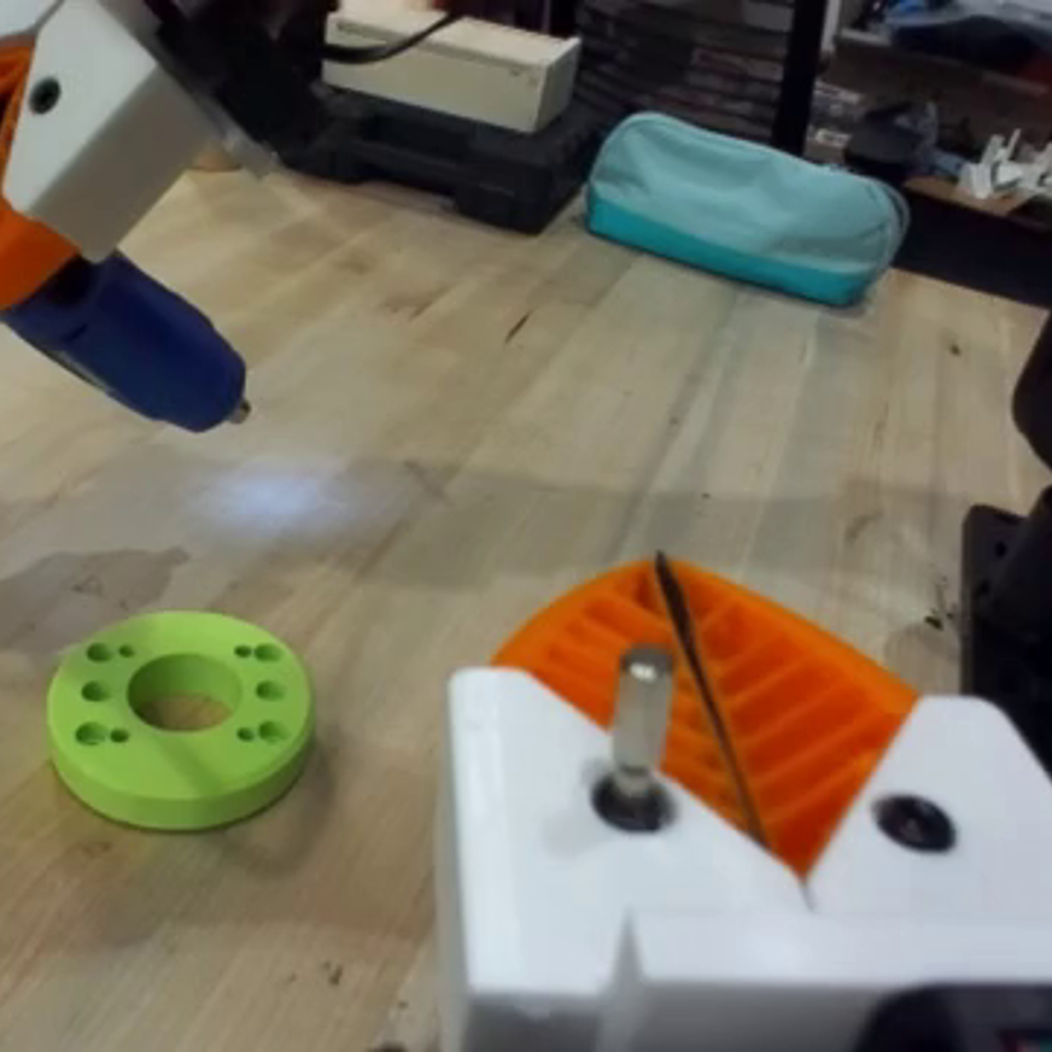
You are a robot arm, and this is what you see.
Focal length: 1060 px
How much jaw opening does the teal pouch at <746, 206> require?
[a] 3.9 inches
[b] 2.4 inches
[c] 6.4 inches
[a]
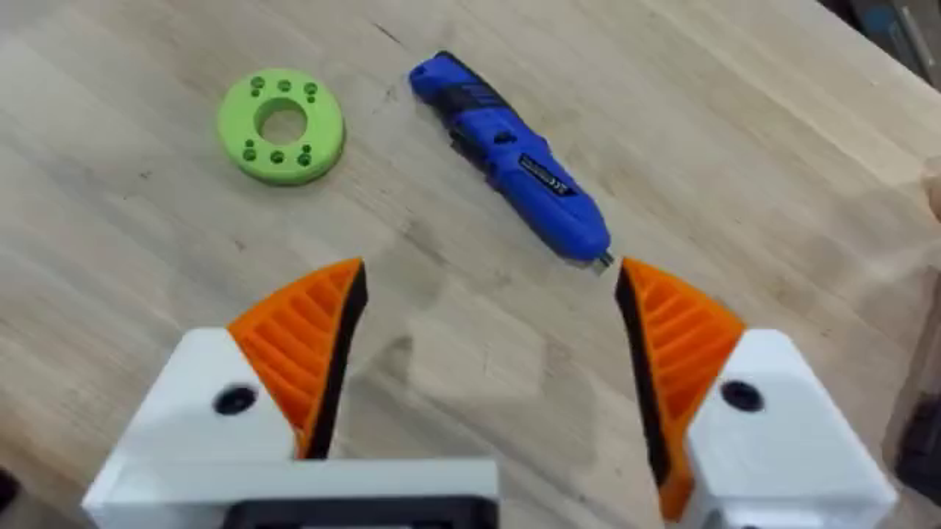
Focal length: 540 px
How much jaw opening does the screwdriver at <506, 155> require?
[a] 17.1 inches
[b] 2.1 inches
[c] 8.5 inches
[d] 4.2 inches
[b]
